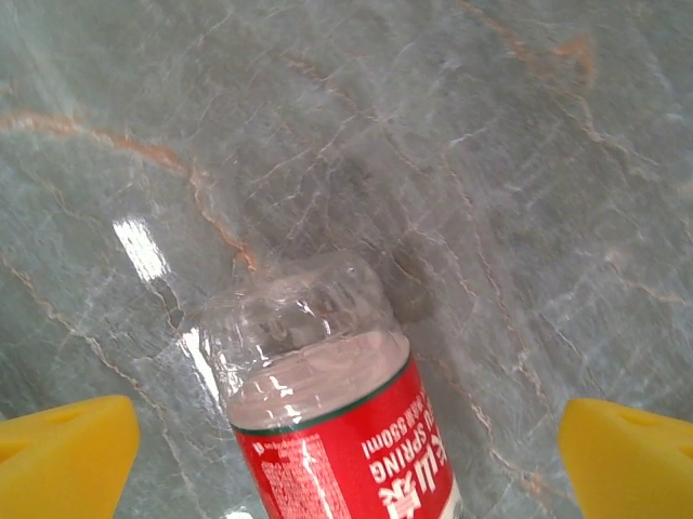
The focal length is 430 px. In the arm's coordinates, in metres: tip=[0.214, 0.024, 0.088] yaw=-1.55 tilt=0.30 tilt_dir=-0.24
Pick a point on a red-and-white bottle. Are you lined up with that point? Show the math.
Red-and-white bottle: at (306, 350)
Spot straight below the gripper: (339, 363)
Gap right in the image ≈ -0.010 m
Gap up in the image ≈ 0.002 m
Image right, in the arm's axes = (cos(yaw), sin(yaw)) = (cos(-1.55), sin(-1.55)) = (0.021, -1.000)
Image up, in the arm's axes = (-sin(yaw), cos(yaw)) = (1.000, 0.021)
Move = gap right × image right + gap up × image up = -0.010 × (0.021, -1.000) + 0.002 × (1.000, 0.021) = (0.002, 0.010) m
Target = tip + move = (0.214, 0.024) + (0.002, 0.010) = (0.216, 0.034) m
Length of the move = √(0.002² + 0.010²) = 0.010 m
Lined up (within 0.02 m)? 0.010 < 0.02, so yes
